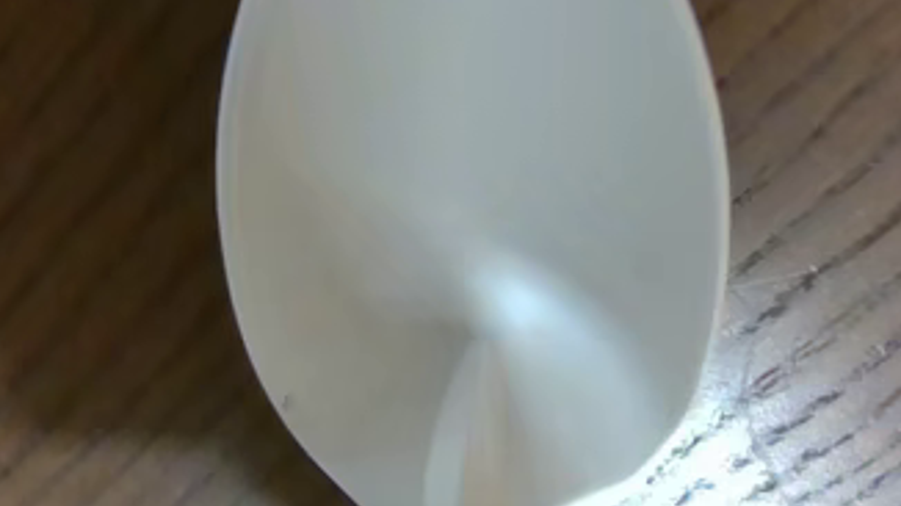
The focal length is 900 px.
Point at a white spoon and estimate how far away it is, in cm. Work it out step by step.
Location: (473, 167)
Opposite edges: (236, 306), (714, 306)
Apparent span = 714 - 236 = 478 px
Actual span ~ 4.1 cm
Distance = focal length * actual span / apparent span = 900 * 4.1 / 478 = 7.7 cm
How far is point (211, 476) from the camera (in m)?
0.087
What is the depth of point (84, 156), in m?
0.072
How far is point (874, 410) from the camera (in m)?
0.083
